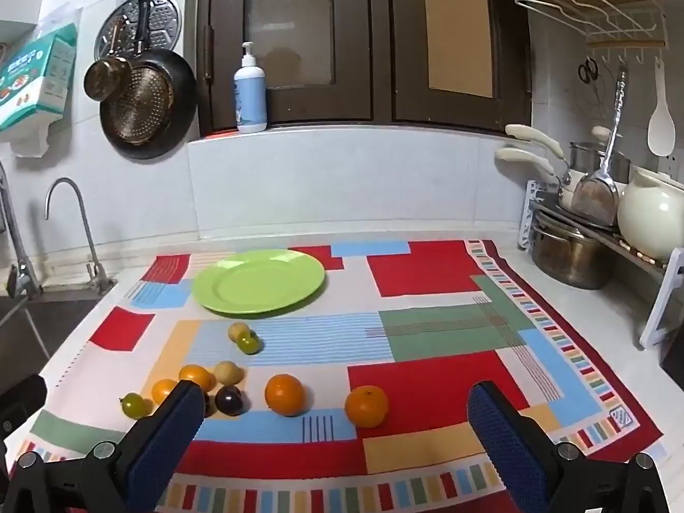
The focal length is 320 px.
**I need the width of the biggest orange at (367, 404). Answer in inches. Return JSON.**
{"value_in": 1.5}

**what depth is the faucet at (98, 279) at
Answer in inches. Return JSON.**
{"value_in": 20.7}

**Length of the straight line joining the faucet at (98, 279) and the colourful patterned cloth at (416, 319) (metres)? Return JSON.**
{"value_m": 0.607}

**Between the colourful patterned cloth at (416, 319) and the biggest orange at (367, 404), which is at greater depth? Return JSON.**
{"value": "colourful patterned cloth"}

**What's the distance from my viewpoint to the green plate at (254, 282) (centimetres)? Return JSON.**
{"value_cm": 52.6}

